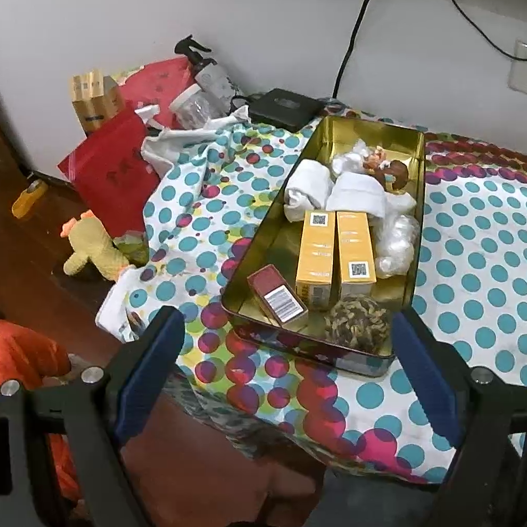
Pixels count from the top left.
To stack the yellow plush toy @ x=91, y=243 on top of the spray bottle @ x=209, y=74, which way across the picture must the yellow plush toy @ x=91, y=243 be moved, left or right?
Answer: right
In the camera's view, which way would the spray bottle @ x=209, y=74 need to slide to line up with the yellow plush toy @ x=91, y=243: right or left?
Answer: left
